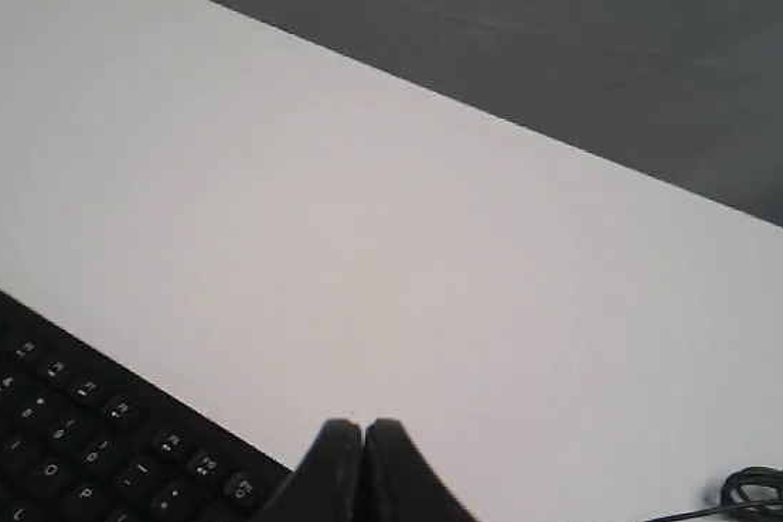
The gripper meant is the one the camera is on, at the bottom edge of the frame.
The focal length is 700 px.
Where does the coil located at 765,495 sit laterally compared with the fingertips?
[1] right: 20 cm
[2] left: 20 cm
[1] right: 20 cm
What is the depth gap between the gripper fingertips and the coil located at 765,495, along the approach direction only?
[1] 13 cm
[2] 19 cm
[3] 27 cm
[2] 19 cm
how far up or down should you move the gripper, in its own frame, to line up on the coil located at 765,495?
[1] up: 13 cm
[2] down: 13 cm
[2] down: 13 cm
